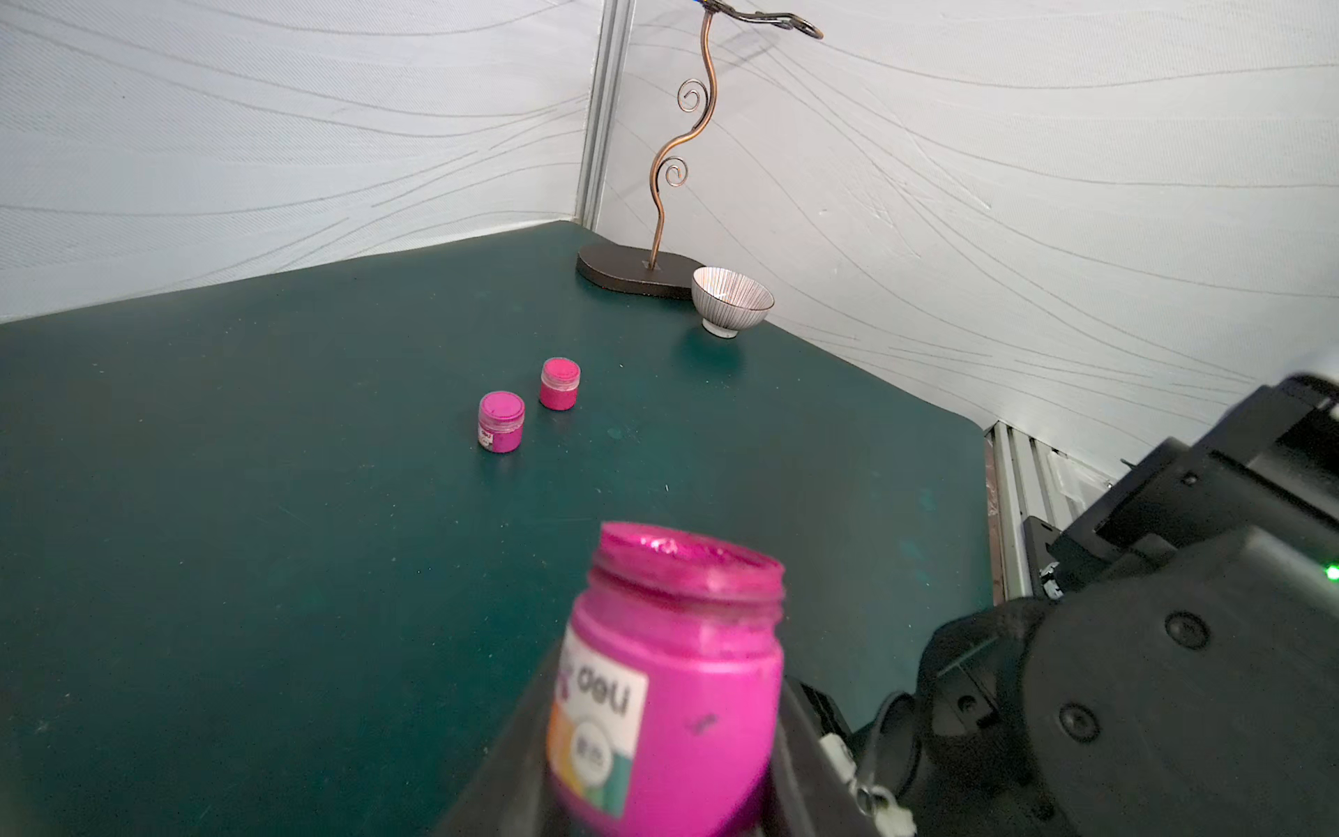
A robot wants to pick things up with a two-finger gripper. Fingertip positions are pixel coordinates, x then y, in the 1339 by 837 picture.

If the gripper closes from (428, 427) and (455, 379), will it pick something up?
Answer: No

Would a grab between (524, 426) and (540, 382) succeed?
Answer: No

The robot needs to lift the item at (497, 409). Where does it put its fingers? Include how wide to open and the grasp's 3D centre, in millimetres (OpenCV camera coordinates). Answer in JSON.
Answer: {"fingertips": [[464, 430], [535, 435]], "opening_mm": 53, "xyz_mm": [-127, 21, 370]}

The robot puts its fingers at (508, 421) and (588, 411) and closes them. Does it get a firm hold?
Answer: No

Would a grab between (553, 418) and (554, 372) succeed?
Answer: Yes

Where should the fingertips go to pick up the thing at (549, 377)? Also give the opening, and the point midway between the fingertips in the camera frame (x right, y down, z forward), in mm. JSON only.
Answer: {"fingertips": [[520, 400], [595, 393]], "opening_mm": 70, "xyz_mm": [-93, -7, 425]}

